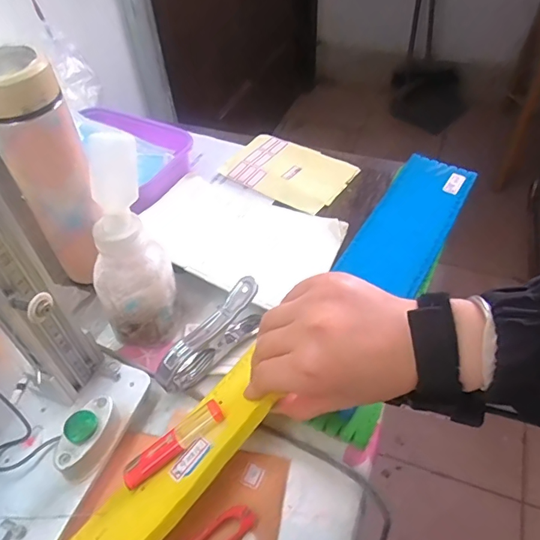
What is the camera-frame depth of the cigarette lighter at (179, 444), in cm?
35.8
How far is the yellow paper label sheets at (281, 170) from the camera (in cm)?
60.4
